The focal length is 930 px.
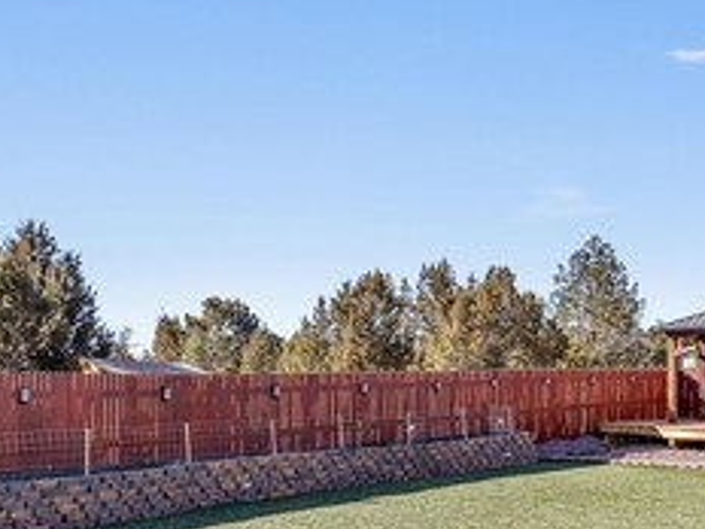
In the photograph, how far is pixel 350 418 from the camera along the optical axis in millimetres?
15487

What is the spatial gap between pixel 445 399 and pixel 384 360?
2193 centimetres

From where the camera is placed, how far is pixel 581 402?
2048cm

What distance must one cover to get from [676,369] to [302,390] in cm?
1061

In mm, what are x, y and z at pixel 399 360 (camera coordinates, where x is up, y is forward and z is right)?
(-4127, 39257, 2031)

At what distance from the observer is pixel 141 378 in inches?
522

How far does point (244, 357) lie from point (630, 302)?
770 inches

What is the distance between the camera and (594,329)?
45742 mm

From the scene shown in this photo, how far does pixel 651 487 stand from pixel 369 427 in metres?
4.90

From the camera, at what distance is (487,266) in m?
38.5

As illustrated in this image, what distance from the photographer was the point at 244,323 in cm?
5597

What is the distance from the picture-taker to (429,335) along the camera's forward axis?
39.4m

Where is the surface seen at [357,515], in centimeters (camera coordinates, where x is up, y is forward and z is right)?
(-293, 1059, 6)

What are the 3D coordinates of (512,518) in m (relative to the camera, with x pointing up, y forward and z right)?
(-2.86, 10.20, 1.80)

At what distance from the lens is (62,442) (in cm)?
1187

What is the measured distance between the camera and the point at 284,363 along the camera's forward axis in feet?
143

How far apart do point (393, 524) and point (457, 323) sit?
88.9 feet
